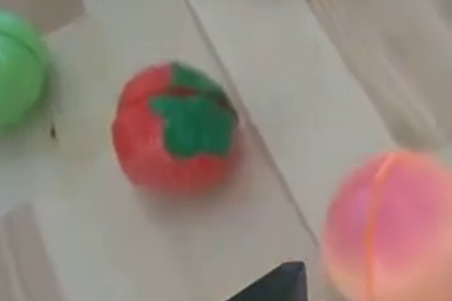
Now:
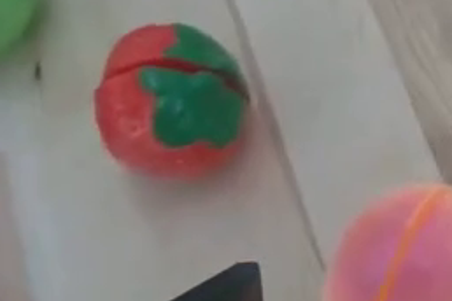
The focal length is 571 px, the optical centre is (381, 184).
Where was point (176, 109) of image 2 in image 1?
[180, 127]
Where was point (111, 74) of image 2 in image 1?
[123, 107]
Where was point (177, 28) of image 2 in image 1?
[172, 65]
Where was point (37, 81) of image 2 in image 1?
[53, 138]
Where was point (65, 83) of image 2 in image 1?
[78, 136]
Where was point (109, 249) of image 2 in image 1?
[133, 265]
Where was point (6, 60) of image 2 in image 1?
[23, 126]
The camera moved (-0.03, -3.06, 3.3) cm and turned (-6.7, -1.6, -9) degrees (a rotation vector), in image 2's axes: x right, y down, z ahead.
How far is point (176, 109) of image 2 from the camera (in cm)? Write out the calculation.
Match in image 1: (180, 127)
Lens distortion: small
Without the rotation = (180, 127) rotated by (6.7, 1.6, 9) degrees = (210, 29)
Shift in y = 29 - 109 = -80 px
Pixels from centre = 29 - 184 = -155 px
Depth = (focal length · move down - pixels from centre · move ahead) / shift = (571 · (-3.06) - (-155) · 3.3) / (-80) = (-1747.26 - (-511.5)) / (-80) = -1235.76 / (-80) = 15.4 cm
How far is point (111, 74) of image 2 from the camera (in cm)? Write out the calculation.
Match in image 1: (123, 107)
Lens distortion: small
Without the rotation = (123, 107) rotated by (6.7, 1.6, 9) degrees = (156, 0)
Shift in y = 0 - 74 = -74 px
Pixels from centre = 0 - 184 = -184 px
Depth = (focal length · move down - pixels from centre · move ahead) / shift = (571 · (-3.06) - (-184) · 3.3) / (-74) = (-1747.26 - (-607.2)) / (-74) = -1140.06 / (-74) = 15.4 cm
